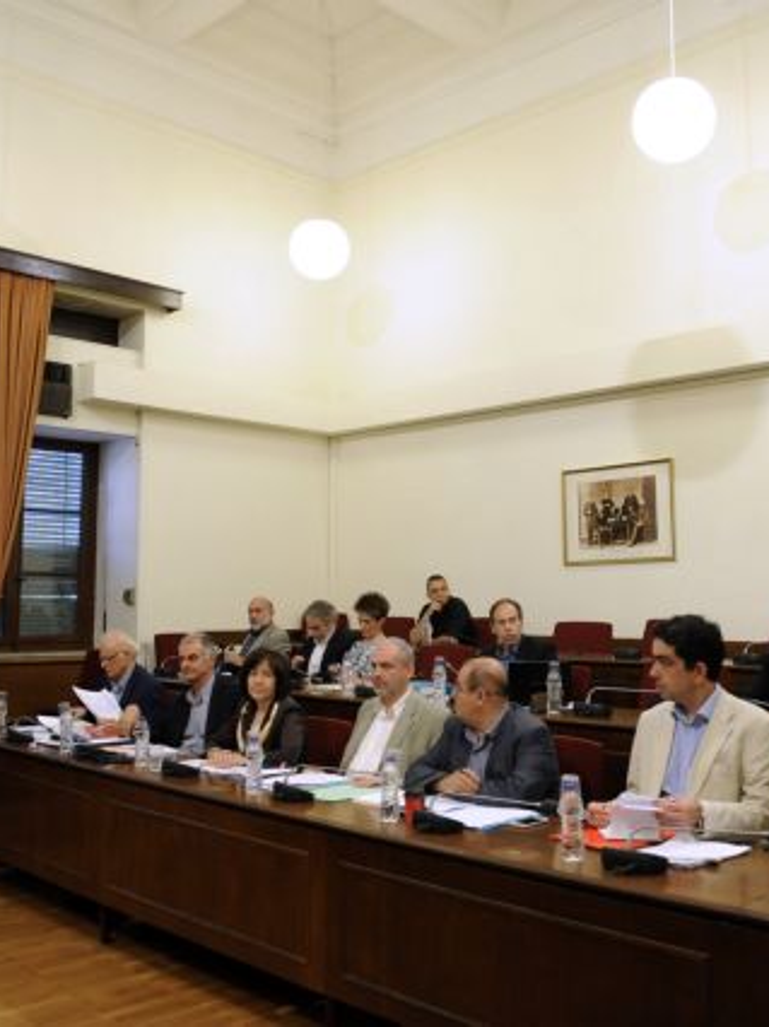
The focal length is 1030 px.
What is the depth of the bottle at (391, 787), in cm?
330.6
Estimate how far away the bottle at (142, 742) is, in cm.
423.1
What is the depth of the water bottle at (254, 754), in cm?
357.1
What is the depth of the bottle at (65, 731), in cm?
443.1
